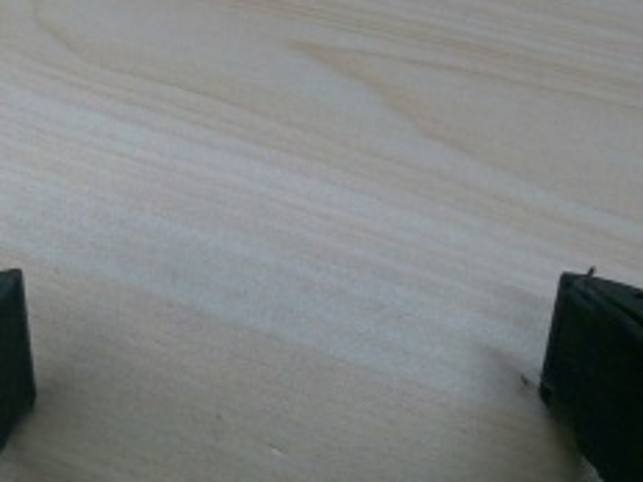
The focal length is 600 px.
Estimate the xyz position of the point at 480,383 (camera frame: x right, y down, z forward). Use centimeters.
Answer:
(2.7, 2.5, 10.7)

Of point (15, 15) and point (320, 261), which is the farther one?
point (15, 15)

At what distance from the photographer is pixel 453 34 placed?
15.0 cm

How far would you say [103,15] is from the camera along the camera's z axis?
14.2cm

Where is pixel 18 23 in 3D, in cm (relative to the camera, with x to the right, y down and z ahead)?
(-7.3, -5.3, 13.7)

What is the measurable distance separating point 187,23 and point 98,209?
5.5 centimetres

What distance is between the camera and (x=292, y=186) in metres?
0.123

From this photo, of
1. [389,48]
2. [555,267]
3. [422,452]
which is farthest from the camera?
[389,48]

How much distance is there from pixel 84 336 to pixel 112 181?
0.034 m

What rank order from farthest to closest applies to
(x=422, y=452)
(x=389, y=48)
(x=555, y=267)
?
1. (x=389, y=48)
2. (x=555, y=267)
3. (x=422, y=452)

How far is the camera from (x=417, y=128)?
0.440ft

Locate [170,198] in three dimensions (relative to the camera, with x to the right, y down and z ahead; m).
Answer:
(-0.030, -0.009, 0.118)

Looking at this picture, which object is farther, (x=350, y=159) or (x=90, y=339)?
(x=350, y=159)

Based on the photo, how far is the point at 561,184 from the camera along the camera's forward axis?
0.131 meters

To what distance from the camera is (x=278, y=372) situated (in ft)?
0.340

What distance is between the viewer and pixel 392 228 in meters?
0.121

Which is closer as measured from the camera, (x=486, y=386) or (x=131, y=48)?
(x=486, y=386)

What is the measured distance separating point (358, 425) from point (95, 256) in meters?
0.057

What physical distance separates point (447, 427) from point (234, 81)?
84 mm

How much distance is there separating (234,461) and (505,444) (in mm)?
45

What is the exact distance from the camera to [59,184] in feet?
0.383

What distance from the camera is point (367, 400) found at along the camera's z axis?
10.3cm

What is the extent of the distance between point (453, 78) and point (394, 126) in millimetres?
20
